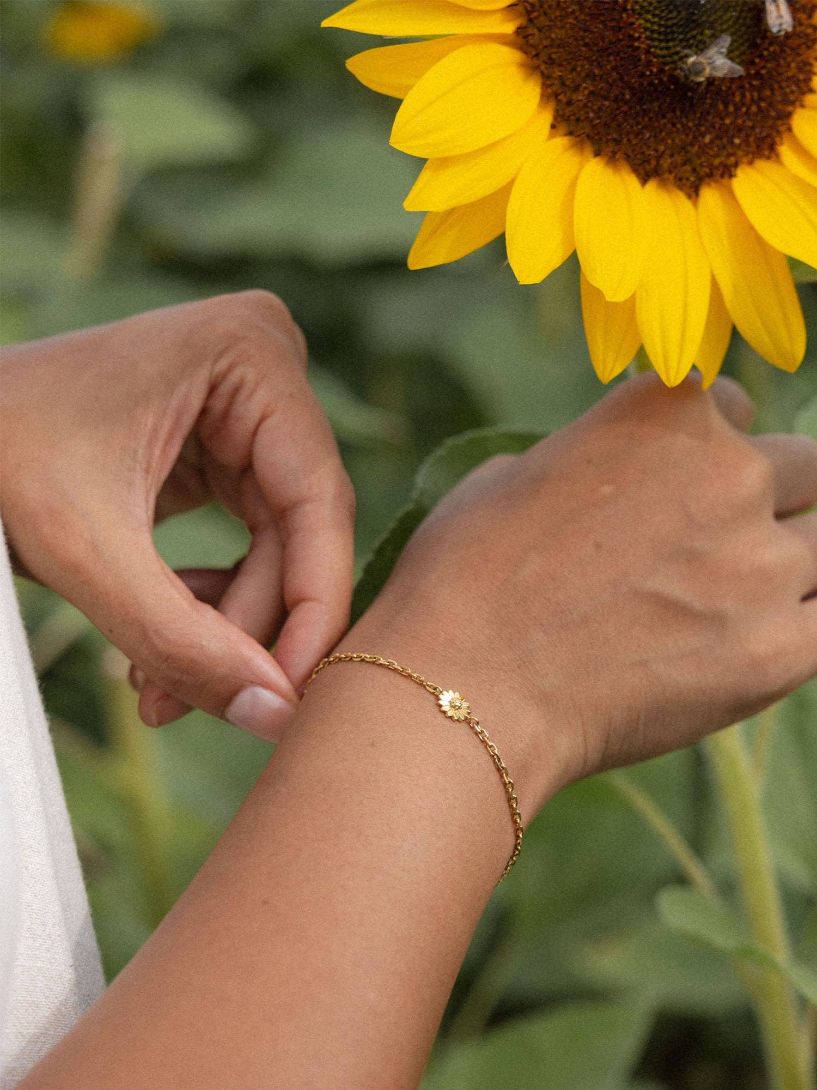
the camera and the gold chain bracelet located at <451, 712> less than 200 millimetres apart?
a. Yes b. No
b.
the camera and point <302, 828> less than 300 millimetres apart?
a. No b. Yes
a.
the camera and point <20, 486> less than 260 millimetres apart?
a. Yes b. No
b.
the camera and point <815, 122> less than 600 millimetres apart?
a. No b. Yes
b.
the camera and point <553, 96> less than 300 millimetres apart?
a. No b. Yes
a.
